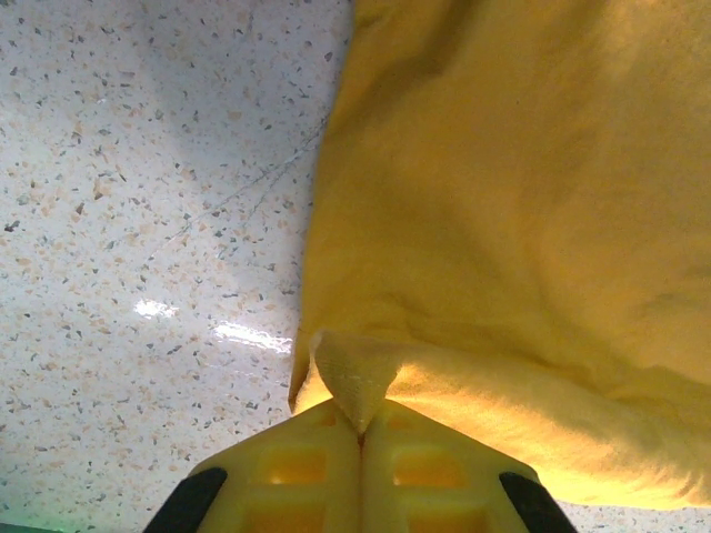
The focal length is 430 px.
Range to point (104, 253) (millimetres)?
173 millimetres
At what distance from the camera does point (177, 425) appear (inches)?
7.7 inches
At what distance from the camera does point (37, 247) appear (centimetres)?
16.9 centimetres
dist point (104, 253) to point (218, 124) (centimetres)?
6.9 centimetres
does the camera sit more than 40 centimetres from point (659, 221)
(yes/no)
no
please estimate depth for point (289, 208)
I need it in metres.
0.179 metres
